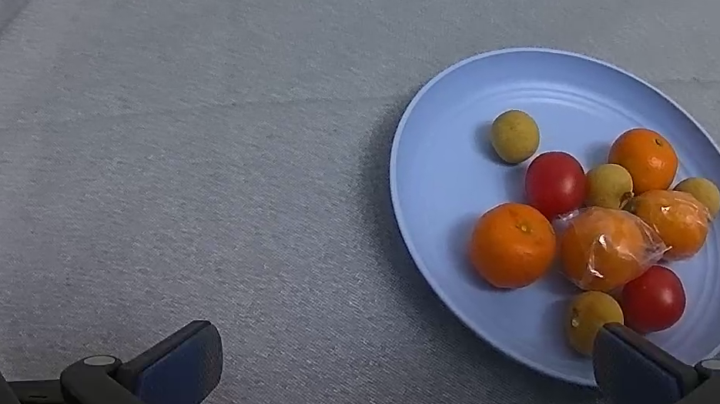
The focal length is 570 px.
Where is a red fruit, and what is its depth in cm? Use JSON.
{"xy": [552, 176], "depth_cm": 27.4}
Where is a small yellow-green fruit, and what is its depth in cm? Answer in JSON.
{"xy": [514, 135], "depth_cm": 29.2}
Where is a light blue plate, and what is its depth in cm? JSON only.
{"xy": [446, 172], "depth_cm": 28.8}
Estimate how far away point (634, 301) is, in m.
0.246
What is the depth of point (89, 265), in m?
0.234
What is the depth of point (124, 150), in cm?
27.3
